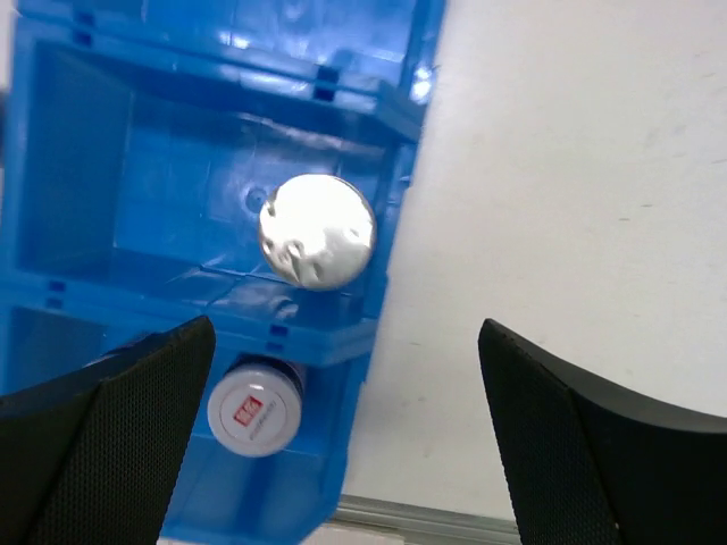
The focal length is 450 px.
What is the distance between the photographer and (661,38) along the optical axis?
355mm

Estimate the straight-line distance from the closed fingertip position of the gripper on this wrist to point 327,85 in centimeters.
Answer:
16.2

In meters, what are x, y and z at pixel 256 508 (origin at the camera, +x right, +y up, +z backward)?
(-0.079, -0.168, -0.325)

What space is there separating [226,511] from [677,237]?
16.86 inches

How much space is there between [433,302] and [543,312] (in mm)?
99

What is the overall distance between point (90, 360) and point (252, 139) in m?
0.224

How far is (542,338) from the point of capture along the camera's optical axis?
1.297 ft

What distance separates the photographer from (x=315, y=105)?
10.16 inches

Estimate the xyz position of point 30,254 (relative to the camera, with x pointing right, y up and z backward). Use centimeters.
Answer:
(-20.5, 1.5, -27.0)

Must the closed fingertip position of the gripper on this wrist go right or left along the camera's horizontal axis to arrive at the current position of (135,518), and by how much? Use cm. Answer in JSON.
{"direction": "left", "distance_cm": 4.6}

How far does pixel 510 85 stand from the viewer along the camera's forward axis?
1.172 ft

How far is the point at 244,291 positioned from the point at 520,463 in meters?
0.255

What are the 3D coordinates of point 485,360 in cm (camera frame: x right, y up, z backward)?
(3.9, -2.6, -14.1)

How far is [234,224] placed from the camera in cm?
36.8

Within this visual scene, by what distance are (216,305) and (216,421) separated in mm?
79

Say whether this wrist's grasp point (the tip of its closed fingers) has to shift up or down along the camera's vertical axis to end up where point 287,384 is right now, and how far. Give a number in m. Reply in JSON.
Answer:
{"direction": "down", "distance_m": 0.053}

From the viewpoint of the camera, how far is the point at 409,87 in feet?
1.015

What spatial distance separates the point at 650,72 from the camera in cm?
35.9

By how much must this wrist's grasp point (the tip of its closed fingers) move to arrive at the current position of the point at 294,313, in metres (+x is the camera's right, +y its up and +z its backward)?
(-0.040, -0.007, -0.151)

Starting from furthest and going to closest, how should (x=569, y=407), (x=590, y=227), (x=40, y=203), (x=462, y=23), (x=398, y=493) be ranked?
(x=398, y=493)
(x=590, y=227)
(x=462, y=23)
(x=40, y=203)
(x=569, y=407)

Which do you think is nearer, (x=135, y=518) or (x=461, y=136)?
(x=135, y=518)

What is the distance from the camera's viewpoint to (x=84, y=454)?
8.2cm

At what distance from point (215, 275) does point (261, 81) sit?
6.62 inches

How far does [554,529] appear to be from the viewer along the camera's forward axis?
8.9 cm

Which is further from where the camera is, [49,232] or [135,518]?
[49,232]

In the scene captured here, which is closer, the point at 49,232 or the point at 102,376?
the point at 102,376

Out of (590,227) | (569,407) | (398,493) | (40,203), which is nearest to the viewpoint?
(569,407)
